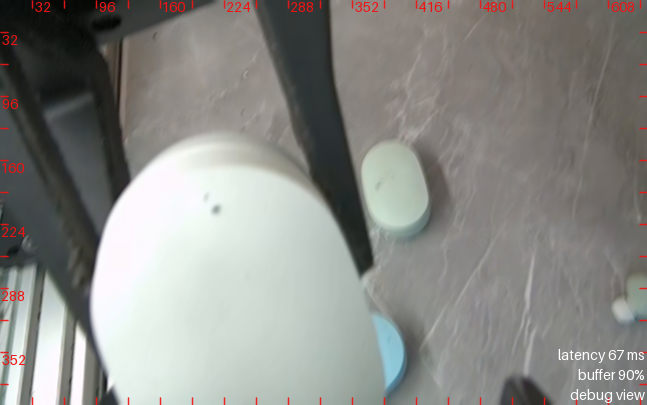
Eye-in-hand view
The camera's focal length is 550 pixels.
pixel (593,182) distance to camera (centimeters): 36
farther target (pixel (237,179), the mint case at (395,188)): mint case at (395,188)
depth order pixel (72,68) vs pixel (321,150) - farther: pixel (72,68)
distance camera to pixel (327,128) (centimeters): 9
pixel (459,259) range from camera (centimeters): 36
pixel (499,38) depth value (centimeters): 41
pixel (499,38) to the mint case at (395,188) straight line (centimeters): 15
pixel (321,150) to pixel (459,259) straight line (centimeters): 28
